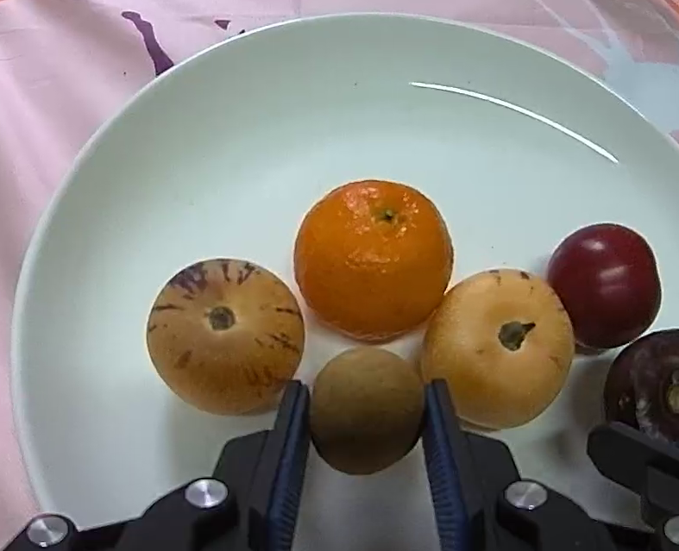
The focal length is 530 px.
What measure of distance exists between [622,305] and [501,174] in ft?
0.260

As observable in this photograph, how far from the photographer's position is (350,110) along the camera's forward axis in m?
0.203

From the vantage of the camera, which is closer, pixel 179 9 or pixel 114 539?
pixel 114 539

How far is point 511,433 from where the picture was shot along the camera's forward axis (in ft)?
0.506

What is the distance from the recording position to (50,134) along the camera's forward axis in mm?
201

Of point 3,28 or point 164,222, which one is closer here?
point 164,222

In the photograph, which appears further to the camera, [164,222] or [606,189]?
[606,189]

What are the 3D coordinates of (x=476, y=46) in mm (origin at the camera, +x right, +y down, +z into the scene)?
(58, -98, 207)

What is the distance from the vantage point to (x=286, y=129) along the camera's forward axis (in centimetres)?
19.6

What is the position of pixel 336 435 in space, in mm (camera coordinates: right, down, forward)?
(-1, 35, 113)

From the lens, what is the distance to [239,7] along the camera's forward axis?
0.254 meters

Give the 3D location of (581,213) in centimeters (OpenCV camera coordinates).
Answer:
(9.8, -2.5, 19.8)

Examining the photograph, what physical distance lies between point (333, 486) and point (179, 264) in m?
0.085

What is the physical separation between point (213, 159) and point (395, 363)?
0.106 meters

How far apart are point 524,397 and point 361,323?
0.164 feet

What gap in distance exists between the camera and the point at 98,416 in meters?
0.136

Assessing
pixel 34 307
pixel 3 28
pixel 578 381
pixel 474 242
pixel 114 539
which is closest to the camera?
pixel 114 539

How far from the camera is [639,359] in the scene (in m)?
0.128

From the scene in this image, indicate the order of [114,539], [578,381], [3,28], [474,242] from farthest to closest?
[3,28] → [474,242] → [578,381] → [114,539]

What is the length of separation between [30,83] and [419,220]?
20.5 cm

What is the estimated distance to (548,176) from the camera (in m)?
0.205

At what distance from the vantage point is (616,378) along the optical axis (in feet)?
0.431

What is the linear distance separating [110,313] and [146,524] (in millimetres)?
95
